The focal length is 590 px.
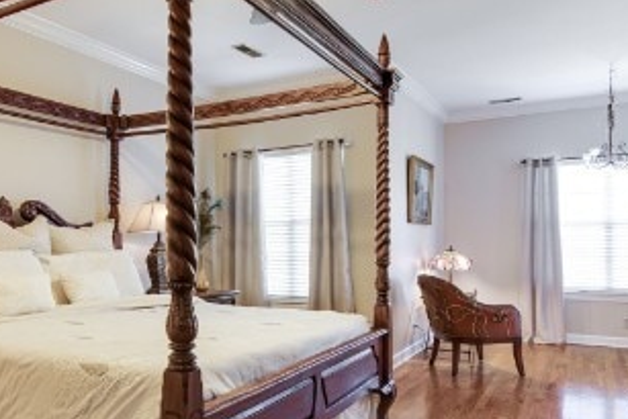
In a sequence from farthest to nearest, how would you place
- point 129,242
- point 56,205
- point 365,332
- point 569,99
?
point 569,99 > point 129,242 > point 56,205 > point 365,332

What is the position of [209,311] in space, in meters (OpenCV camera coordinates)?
(-0.61, 0.59, 3.29)

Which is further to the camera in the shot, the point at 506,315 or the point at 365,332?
the point at 506,315

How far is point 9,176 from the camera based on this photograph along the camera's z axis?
366 centimetres

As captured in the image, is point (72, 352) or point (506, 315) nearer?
point (72, 352)

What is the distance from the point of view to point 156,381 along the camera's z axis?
1.76m

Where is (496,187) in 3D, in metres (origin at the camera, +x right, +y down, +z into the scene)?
(2.05, -0.24, 7.10)

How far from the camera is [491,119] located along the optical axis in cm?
718

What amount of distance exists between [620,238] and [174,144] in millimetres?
6154

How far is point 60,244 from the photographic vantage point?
144 inches

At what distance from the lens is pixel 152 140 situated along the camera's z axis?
496 centimetres

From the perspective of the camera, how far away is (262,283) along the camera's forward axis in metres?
5.64

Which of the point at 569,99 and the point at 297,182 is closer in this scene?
the point at 297,182

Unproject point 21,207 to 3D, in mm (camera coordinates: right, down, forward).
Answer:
(-1938, -16, 3659)

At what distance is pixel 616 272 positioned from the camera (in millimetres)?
6687

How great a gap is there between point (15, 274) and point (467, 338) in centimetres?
373

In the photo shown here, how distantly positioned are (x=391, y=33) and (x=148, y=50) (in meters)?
1.86

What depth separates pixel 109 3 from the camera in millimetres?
3685

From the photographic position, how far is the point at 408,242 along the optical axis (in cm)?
601

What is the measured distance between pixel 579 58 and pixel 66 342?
4.75 metres

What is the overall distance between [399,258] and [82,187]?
302 centimetres

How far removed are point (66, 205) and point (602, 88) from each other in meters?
5.30

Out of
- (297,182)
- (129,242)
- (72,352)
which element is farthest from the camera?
(297,182)
